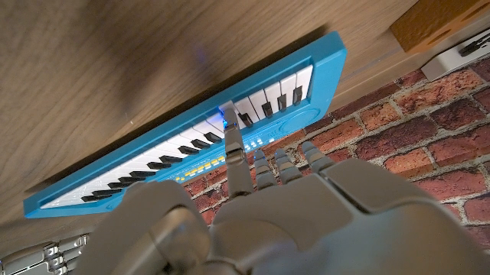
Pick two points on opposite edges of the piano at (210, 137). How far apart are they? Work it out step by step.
Physical size ≈ 43.7 cm
Opposite edges: (65, 216), (342, 66)
Apparent size = √((342 - 65)² + (216 - 66)²) = 315 px
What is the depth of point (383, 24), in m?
0.20
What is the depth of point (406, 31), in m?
0.20
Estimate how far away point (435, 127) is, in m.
0.44
